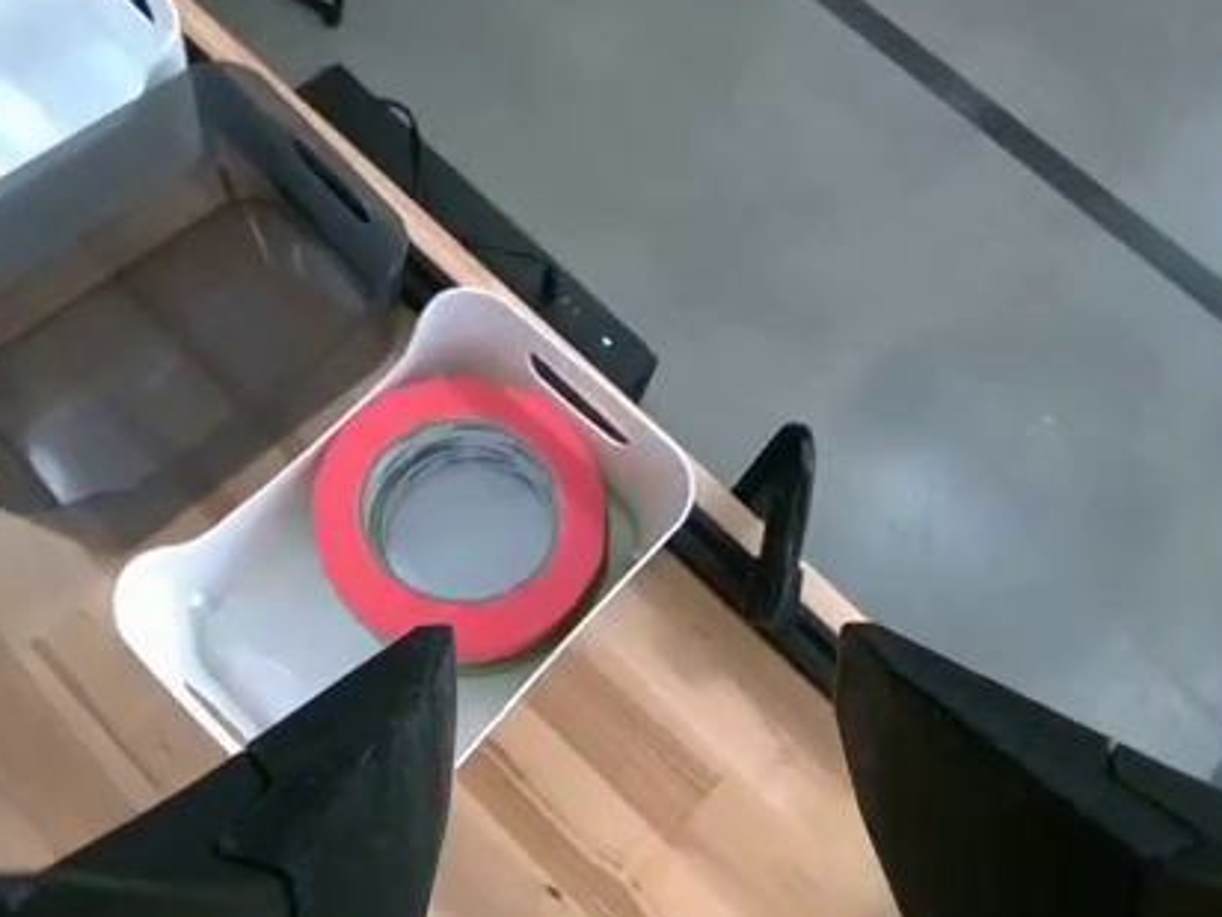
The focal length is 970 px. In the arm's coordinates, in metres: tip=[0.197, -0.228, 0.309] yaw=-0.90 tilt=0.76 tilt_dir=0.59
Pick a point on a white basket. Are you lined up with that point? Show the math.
White basket: at (238, 627)
Spot straight below the gripper: (532, 835)
Gap right in the image ≈ -0.131 m
Gap up in the image ≈ 0.085 m
Image right, in the arm's axes = (cos(yaw), sin(yaw)) = (cos(-0.90), sin(-0.90)) = (0.622, -0.783)
Image up, in the arm's axes = (-sin(yaw), cos(yaw)) = (0.783, 0.622)
Move = gap right · image right + gap up · image up = -0.131 · (0.622, -0.783) + 0.085 · (0.783, 0.622) = (-0.015, 0.155) m
Goal = tip + move = (0.197, -0.228) + (-0.015, 0.155) = (0.182, -0.073) m
Distance to move = √((-0.015)² + 0.155²) = 0.156 m
Lined up (within 0.02 m)? 0.156 ≥ 0.02, so no
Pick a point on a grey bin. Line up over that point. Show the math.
Grey bin: at (126, 316)
Spot straight below the gripper: (532, 835)
Gap right in the image ≈ -0.204 m
Gap up in the image ≈ 0.237 m
Image right, in the arm's axes = (cos(yaw), sin(yaw)) = (cos(-0.90), sin(-0.90)) = (0.622, -0.783)
Image up, in the arm's axes = (-sin(yaw), cos(yaw)) = (0.783, 0.622)
Move = gap right · image right + gap up · image up = -0.204 · (0.622, -0.783) + 0.237 · (0.783, 0.622) = (0.059, 0.307) m
Goal = tip + move = (0.197, -0.228) + (0.059, 0.307) = (0.256, 0.079) m
Distance to move = √(0.059² + 0.307²) = 0.313 m
Already lined up (within 0.02 m)? 0.313 ≥ 0.02, so no
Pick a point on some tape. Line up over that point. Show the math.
Tape: at (464, 520)
Spot straight below the gripper: (532, 835)
Gap right in the image ≈ -0.034 m
Gap up in the image ≈ 0.133 m
Image right, in the arm's axes = (cos(yaw), sin(yaw)) = (cos(-0.90), sin(-0.90)) = (0.622, -0.783)
Image up, in the arm's axes = (-sin(yaw), cos(yaw)) = (0.783, 0.622)
Move = gap right · image right + gap up · image up = -0.034 · (0.622, -0.783) + 0.133 · (0.783, 0.622) = (0.083, 0.109) m
Goal = tip + move = (0.197, -0.228) + (0.083, 0.109) = (0.280, -0.119) m
Distance to move = √(0.083² + 0.109²) = 0.137 m
Already lined up (within 0.02 m)? 0.137 ≥ 0.02, so no
